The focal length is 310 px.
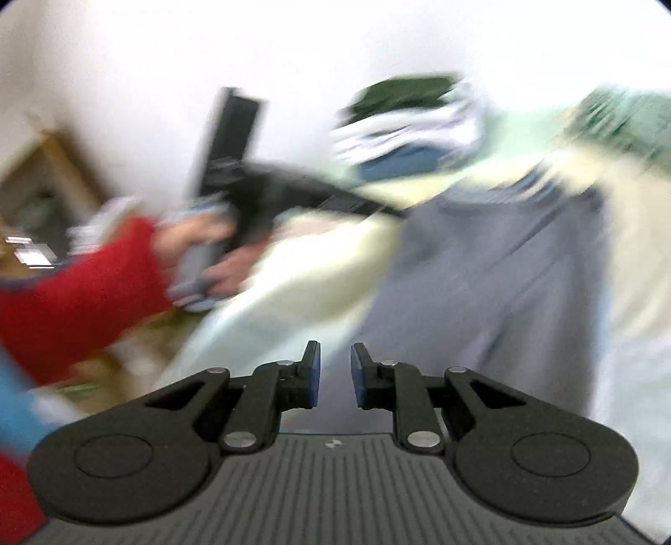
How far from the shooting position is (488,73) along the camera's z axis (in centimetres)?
37.3

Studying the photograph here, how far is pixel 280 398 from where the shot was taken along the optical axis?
0.086m

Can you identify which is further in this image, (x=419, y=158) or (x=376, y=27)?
(x=376, y=27)

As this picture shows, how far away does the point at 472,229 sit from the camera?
0.743ft

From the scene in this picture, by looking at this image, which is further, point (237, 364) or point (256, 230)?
point (237, 364)

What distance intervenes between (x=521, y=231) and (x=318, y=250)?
8.99 inches

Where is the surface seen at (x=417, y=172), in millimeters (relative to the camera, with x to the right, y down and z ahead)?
(100, -124, 360)

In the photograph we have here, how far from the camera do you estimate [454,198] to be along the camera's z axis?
262mm

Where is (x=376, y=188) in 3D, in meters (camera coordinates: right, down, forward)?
(0.053, -0.109, 0.388)

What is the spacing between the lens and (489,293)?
18.2 cm

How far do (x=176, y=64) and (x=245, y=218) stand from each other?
33.86 inches

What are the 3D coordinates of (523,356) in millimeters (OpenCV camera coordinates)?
(107, 47, 150)

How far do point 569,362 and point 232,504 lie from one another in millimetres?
169

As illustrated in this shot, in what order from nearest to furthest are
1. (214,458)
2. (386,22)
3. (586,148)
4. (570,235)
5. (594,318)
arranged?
(214,458) < (594,318) < (570,235) < (586,148) < (386,22)

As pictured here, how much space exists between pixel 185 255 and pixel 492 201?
0.270 metres

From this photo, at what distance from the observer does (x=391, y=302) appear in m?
0.231

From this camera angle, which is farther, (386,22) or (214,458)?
(386,22)

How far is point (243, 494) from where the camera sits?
0.041 m

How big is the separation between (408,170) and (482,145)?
101mm

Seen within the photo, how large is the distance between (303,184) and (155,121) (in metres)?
1.038

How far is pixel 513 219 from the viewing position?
21.2 centimetres

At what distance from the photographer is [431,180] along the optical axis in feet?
1.106

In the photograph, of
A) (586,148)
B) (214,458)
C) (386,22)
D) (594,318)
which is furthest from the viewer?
(386,22)
